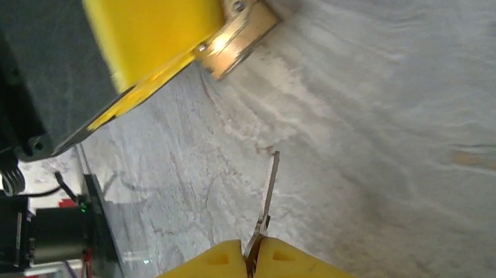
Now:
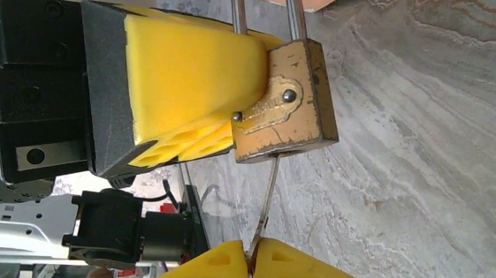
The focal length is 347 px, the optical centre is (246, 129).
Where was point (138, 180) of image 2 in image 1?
[31, 177]
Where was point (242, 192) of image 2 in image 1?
[139, 169]
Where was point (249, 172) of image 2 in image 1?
[144, 146]
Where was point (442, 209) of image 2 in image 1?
[331, 139]
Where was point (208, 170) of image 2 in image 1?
[105, 154]
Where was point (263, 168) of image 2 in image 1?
[157, 138]
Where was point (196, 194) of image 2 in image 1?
[96, 183]
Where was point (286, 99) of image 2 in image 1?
moved
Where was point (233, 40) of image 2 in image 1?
moved
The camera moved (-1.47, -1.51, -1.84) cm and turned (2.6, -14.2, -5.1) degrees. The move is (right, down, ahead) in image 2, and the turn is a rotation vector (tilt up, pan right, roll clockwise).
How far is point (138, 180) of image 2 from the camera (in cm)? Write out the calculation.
In image 1: (31, 177)
Lens distortion: small
Corrected for the turn = (31, 177) rotated by (-2.6, 14.2, 5.1) degrees = (132, 173)
Disparity in y = 173 - 180 = -7 px, too small to triangulate
Depth by eye ≈ 75.1 cm
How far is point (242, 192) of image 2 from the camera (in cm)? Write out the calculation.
In image 1: (139, 169)
Lens distortion: small
Corrected for the turn = (139, 169) rotated by (-2.6, 14.2, 5.1) degrees = (224, 177)
Disparity in x = 224 - 242 = -18 px
Pixels from centre = 224 - 246 = -22 px
Depth = (focal length * move right - pixels from centre * move ahead) / disparity = (347 * (-1.47) - (-22) * (-1.84)) / (-18) = (-510.09 - 40.48) / (-18) = -550.57 / (-18) = 30.6 cm
